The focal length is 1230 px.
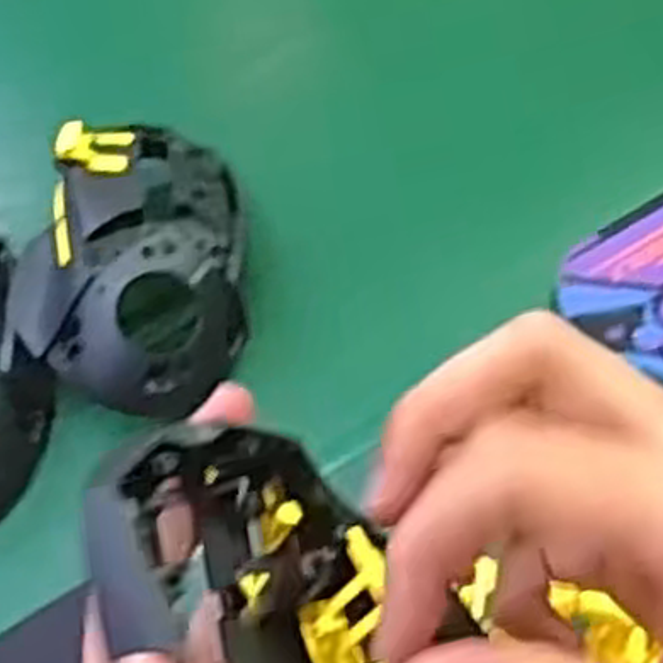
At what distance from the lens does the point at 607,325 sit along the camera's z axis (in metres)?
0.404

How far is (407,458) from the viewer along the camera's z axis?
267mm

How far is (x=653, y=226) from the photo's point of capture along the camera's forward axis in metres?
0.423

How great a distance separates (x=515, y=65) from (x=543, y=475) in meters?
0.562

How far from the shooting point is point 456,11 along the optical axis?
769mm

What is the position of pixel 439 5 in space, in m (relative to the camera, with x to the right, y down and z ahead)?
(0.069, -0.209, 0.771)

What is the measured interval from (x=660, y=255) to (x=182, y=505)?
21.1cm

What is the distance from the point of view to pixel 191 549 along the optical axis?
0.274m

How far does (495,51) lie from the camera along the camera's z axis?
0.765 meters

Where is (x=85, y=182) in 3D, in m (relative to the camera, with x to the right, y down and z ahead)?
(-0.083, -0.051, 0.423)

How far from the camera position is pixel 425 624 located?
248 mm

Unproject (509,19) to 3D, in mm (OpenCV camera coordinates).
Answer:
(113, -198, 761)

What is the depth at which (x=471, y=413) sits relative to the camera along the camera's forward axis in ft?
0.871

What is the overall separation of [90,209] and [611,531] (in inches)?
9.13

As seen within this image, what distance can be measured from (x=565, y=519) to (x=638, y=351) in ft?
0.557

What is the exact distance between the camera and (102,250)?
409mm
